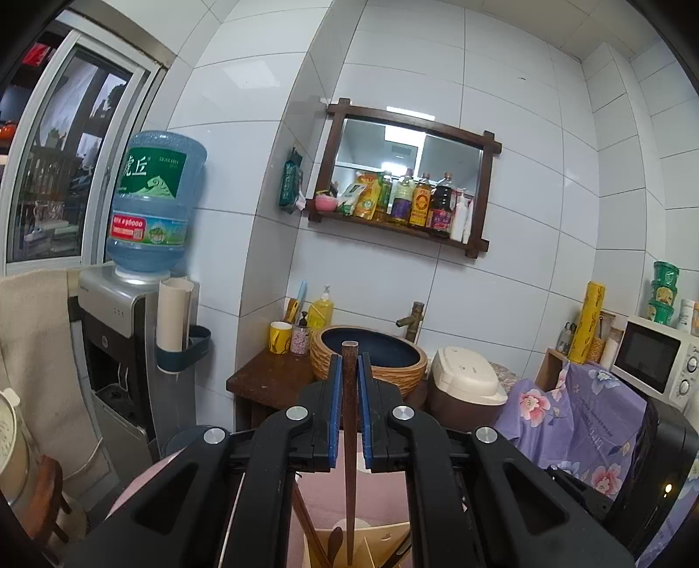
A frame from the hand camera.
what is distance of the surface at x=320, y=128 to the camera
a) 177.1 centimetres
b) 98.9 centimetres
b) 98.9 centimetres
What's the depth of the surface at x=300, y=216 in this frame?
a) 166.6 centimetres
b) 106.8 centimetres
b) 106.8 centimetres
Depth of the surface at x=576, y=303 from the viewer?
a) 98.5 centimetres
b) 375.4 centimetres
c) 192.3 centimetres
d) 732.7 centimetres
a) 98.5 centimetres
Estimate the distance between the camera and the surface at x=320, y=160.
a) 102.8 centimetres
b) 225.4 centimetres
a) 102.8 centimetres
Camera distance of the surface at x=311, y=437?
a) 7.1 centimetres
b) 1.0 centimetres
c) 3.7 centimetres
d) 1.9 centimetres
a) 7.1 centimetres
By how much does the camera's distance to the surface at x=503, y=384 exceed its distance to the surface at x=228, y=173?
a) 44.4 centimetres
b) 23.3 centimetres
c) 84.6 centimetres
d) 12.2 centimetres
d) 12.2 centimetres
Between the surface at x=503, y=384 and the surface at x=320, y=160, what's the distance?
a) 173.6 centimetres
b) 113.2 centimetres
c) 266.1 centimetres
b) 113.2 centimetres
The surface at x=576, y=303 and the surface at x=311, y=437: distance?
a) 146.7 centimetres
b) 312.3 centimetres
a) 146.7 centimetres
